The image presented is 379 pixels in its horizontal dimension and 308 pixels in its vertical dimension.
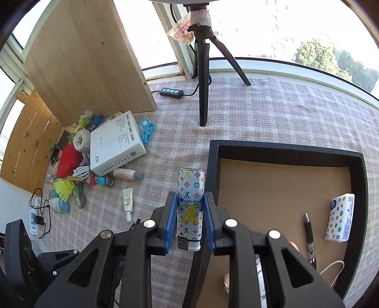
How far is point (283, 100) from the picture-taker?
261mm

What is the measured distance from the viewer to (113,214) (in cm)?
26.1

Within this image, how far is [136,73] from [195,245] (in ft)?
1.017

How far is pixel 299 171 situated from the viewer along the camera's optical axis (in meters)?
0.200

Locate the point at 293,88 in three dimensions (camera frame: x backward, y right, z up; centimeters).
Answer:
(-26.6, 25.7, 17.0)

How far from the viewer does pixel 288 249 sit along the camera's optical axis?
2.01 inches

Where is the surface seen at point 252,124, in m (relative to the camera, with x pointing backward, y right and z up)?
(-0.259, 0.119, 0.064)

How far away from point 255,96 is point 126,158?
0.996 ft

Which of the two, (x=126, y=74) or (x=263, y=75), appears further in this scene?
(x=263, y=75)

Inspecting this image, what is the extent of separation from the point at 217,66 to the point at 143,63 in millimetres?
230

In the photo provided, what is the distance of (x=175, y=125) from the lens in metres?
0.302

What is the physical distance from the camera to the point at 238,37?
0.844 ft

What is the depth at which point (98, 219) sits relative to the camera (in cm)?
26.7

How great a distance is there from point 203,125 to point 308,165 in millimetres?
217

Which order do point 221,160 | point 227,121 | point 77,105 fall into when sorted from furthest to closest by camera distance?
1. point 77,105
2. point 227,121
3. point 221,160

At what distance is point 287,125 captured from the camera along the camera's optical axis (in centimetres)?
23.8

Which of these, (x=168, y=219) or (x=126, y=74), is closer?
(x=168, y=219)

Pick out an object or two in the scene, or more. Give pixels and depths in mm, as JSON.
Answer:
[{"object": "table", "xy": [284, 114], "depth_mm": 248}]
